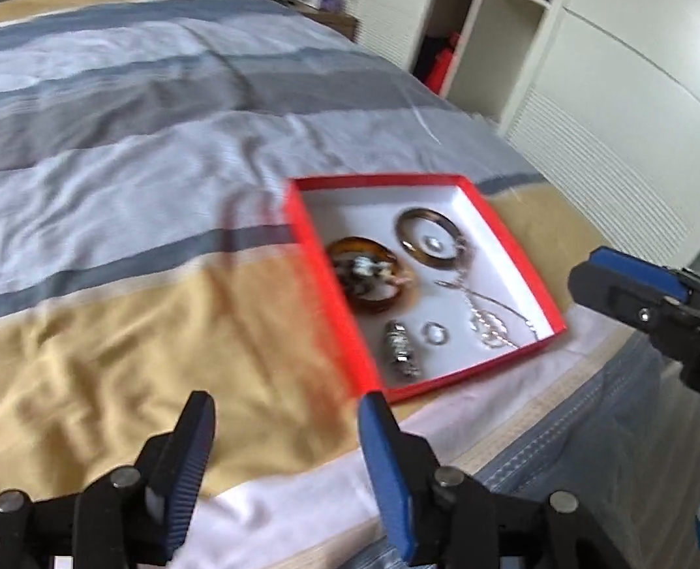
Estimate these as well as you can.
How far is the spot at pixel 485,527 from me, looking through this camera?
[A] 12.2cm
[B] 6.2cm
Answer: [B] 6.2cm
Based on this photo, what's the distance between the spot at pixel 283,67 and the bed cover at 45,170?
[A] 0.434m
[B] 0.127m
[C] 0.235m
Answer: [A] 0.434m
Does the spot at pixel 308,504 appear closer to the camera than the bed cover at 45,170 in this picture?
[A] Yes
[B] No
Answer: [A] Yes
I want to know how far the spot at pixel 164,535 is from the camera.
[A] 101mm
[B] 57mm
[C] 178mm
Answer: [B] 57mm
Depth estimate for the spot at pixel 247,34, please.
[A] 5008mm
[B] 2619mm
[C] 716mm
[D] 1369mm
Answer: [C] 716mm
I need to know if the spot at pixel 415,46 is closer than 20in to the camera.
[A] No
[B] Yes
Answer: [A] No
